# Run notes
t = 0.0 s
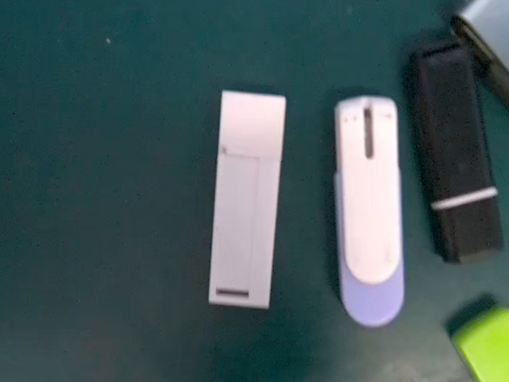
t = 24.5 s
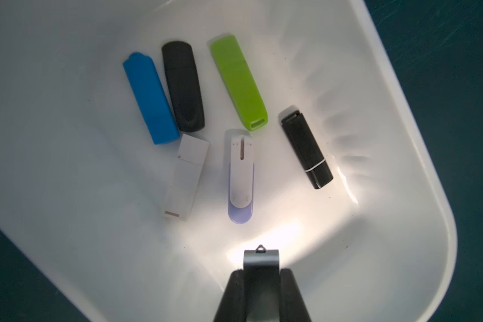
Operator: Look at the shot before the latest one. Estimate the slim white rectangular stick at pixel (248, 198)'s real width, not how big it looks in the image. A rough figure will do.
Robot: 2 cm.
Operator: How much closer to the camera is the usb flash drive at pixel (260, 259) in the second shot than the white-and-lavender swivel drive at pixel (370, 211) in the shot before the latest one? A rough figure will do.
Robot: 4 cm.
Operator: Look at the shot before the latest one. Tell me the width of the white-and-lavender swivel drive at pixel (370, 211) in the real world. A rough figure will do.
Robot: 2 cm.
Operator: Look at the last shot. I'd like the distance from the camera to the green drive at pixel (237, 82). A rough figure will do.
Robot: 13 cm.
